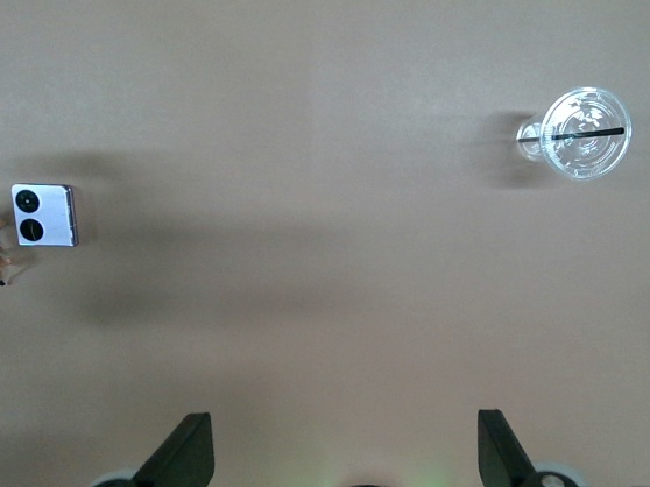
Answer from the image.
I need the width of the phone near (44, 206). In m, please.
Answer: 0.079 m
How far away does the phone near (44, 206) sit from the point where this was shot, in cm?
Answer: 61.4 cm
